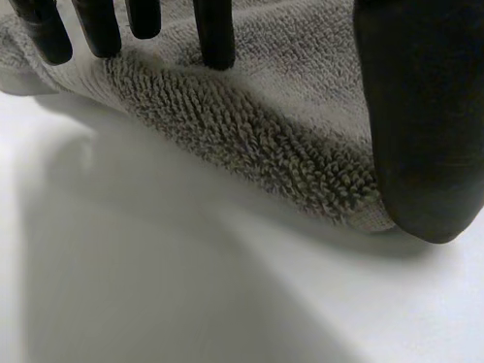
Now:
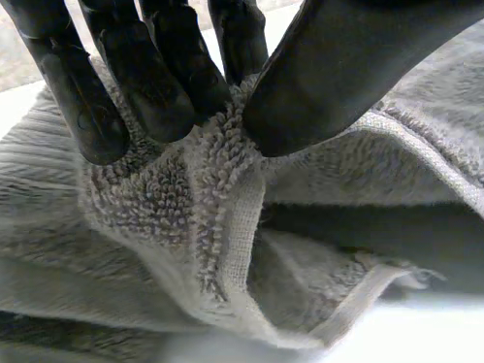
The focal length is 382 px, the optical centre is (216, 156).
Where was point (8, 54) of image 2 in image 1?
out of view
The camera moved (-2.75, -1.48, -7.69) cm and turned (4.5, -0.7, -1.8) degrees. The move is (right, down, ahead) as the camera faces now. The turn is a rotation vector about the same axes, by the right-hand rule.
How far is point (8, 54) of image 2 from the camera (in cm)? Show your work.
Match in image 1: out of view, so can't triangulate
Estimated depth ≈ 61.8 cm
